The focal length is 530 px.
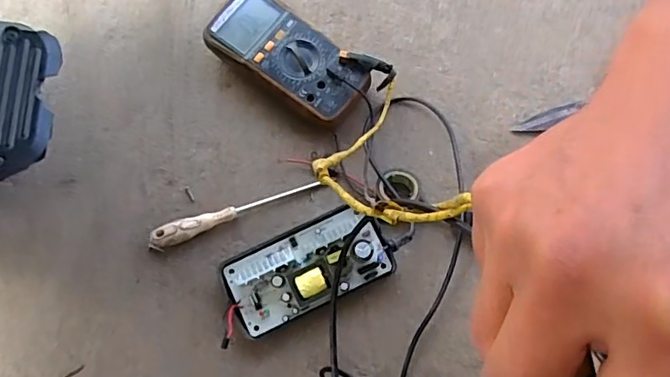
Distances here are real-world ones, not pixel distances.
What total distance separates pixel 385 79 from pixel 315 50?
8.5 cm

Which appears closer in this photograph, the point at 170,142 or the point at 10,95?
the point at 10,95

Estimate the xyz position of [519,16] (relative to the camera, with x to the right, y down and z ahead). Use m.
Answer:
(0.217, -0.203, 0.628)

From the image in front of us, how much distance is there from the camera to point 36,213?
581 mm

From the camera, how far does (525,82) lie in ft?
2.015

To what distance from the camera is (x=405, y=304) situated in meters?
0.560

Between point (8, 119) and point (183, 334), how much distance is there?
25.8 cm

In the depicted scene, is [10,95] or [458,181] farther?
[458,181]

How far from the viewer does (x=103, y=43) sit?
64.1cm

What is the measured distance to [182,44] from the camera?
64.0 cm

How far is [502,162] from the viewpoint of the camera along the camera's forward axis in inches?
7.10

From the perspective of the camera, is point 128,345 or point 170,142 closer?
point 128,345

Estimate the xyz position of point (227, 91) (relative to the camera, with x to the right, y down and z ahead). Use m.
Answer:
(-0.126, -0.114, 0.625)

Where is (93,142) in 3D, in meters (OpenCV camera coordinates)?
(-0.274, -0.052, 0.606)

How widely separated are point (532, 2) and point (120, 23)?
1.632 ft

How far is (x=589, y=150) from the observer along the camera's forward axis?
163mm

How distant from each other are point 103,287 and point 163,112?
0.207 metres

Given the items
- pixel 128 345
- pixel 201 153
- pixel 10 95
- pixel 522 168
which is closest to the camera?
pixel 522 168

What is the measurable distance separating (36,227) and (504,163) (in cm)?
55.3

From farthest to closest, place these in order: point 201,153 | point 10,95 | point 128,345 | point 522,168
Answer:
point 201,153 > point 128,345 > point 10,95 > point 522,168

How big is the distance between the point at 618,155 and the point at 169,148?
0.528 meters

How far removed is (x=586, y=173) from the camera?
6.19 inches

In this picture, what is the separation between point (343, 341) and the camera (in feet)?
1.797
